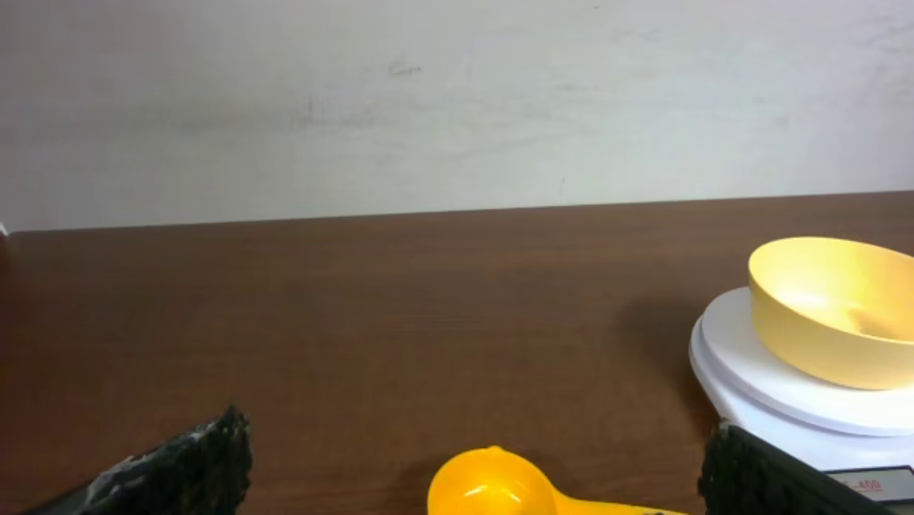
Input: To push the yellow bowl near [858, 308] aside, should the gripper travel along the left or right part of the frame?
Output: right
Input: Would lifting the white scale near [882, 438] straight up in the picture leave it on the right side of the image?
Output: yes
